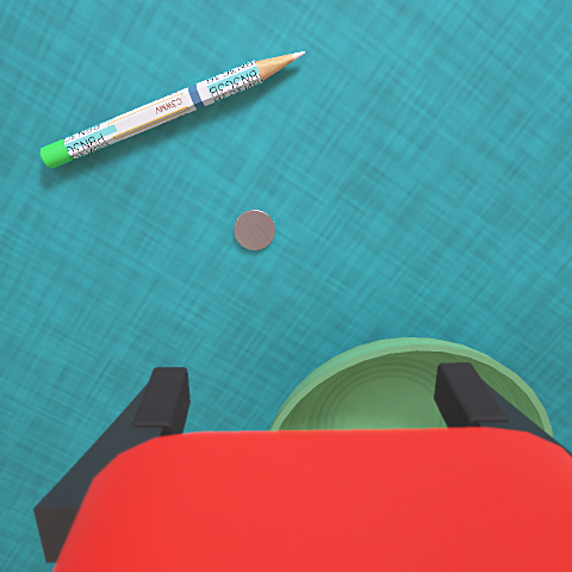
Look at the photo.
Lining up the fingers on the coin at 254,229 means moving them 0.019 meters left and 0.013 meters up.
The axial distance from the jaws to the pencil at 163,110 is 0.103 meters.
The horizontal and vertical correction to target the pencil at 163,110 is 0.055 meters left and 0.065 meters up.
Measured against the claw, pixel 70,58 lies left.
